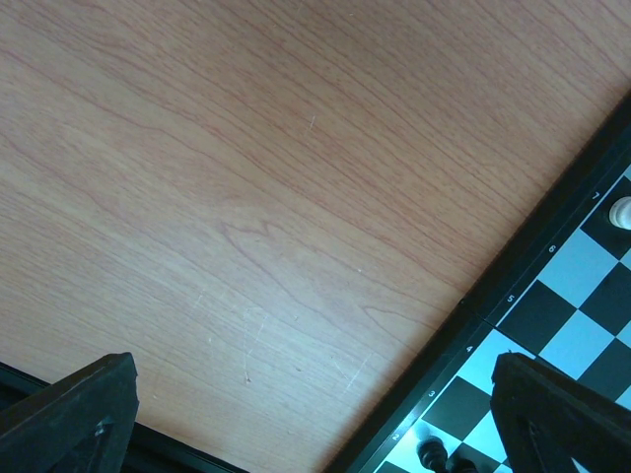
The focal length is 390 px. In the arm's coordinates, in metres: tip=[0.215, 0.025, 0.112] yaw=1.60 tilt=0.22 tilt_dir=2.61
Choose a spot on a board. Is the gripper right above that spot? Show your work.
Board: pixel (550, 303)
Where the gripper would land: (291, 258)
Gap right in the picture ≈ 0.131 m
Gap up in the picture ≈ -0.024 m
Picture right, in the arm's axes = (cos(yaw), sin(yaw)) = (cos(1.60), sin(1.60)) = (-0.029, 1.000)
Picture up, in the arm's axes = (-sin(yaw), cos(yaw)) = (-1.000, -0.029)
Move = gap right × picture right + gap up × picture up = 0.131 × (-0.029, 1.000) + (-0.024) × (-1.000, -0.029) = (0.020, 0.132) m
New position = tip + move = (0.215, 0.025) + (0.020, 0.132) = (0.235, 0.157) m
Distance to move = √(0.020² + 0.132²) = 0.134 m
Lined up (within 0.02 m)? 0.134 ≥ 0.02, so no
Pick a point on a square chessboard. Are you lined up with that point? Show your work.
Square chessboard: pixel (568, 320)
Where the gripper would land: (291, 258)
Gap right in the picture ≈ 0.143 m
Gap up in the picture ≈ -0.034 m
Picture right, in the arm's axes = (cos(yaw), sin(yaw)) = (cos(1.60), sin(1.60)) = (-0.029, 1.000)
Picture up, in the arm's axes = (-sin(yaw), cos(yaw)) = (-1.000, -0.029)
Move = gap right × picture right + gap up × picture up = 0.143 × (-0.029, 1.000) + (-0.034) × (-1.000, -0.029) = (0.030, 0.144) m
New position = tip + move = (0.215, 0.025) + (0.030, 0.144) = (0.245, 0.169) m
Distance to move = √(0.030² + 0.144²) = 0.147 m
Lined up (within 0.02 m)? 0.147 ≥ 0.02, so no
